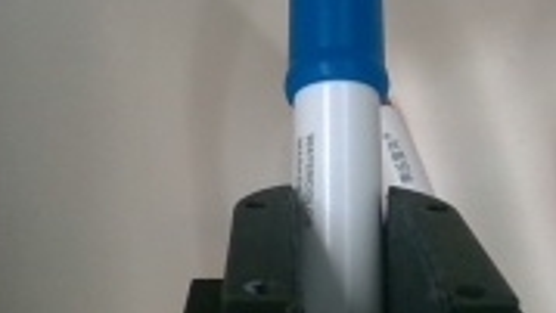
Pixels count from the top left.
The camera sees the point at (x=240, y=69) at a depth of twenty centimetres.
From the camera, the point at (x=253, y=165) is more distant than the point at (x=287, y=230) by twelve centimetres.
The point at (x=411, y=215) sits nine centimetres from the camera.
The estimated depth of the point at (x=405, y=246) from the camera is nine centimetres.
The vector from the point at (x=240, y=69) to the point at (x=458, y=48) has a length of seven centimetres.
